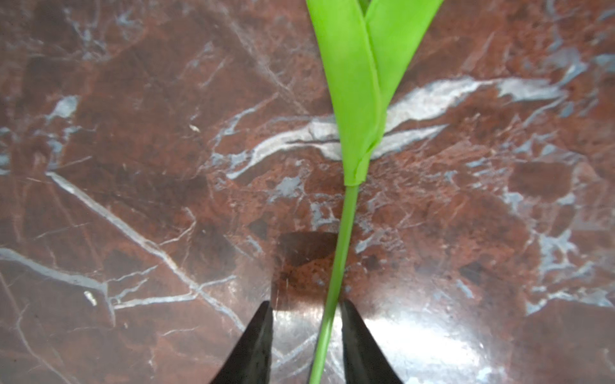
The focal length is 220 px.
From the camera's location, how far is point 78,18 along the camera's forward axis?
9.0cm

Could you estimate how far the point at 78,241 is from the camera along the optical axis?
10.9 centimetres

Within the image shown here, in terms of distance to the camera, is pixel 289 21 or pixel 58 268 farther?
pixel 58 268

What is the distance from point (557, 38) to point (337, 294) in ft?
0.38

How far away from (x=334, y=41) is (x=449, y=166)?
61 millimetres

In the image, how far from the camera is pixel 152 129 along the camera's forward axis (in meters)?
0.09

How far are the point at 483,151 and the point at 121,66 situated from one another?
14.9 cm

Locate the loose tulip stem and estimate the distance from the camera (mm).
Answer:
(340, 253), 90 mm

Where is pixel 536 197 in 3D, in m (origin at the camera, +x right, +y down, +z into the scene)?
(0.085, 0.002, 0.079)

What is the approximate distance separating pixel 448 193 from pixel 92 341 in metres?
0.19

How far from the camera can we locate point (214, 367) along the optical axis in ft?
0.36

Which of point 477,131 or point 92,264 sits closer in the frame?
point 477,131

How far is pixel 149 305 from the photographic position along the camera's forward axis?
0.11 metres

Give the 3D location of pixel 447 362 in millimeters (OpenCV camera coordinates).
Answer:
(62, 70, 94)

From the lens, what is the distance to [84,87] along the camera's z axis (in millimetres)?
95

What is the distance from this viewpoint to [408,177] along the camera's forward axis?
8.4cm

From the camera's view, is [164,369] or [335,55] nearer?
[335,55]

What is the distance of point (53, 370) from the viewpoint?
12.7 cm
